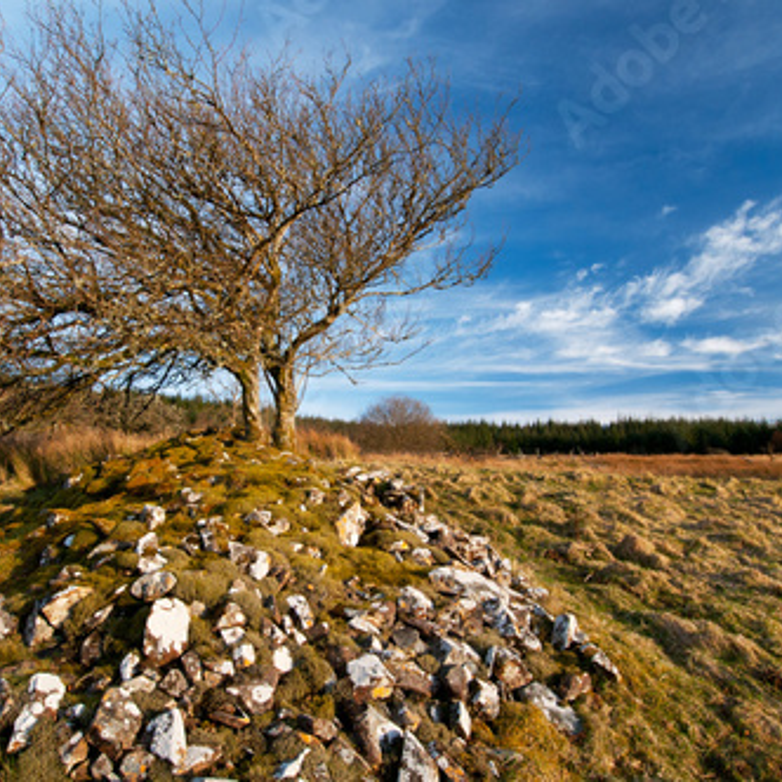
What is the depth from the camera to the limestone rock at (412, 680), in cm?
292.6
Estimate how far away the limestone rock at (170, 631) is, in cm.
273.6
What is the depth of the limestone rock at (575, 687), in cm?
336.9
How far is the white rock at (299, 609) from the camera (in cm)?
322.5
